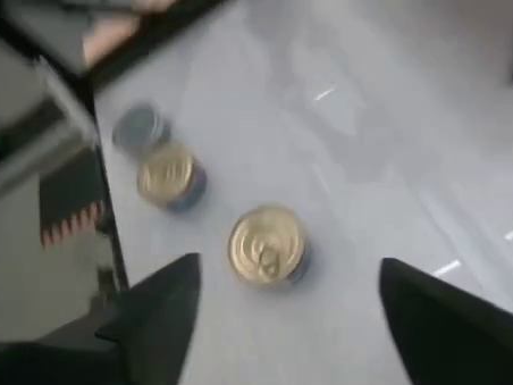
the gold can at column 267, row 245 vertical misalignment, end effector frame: Down 0.122 meters.
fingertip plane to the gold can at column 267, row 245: 0.257 meters.
